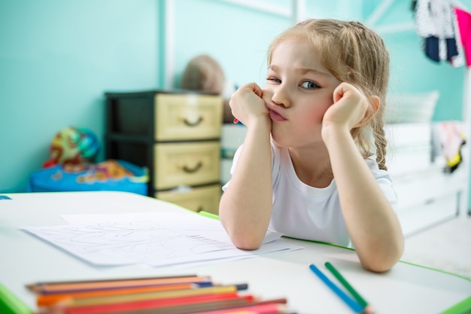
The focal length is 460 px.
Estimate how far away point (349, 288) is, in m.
0.440
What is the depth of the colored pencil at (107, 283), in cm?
39.0
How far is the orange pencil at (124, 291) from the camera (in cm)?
36.7
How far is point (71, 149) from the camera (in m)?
2.018
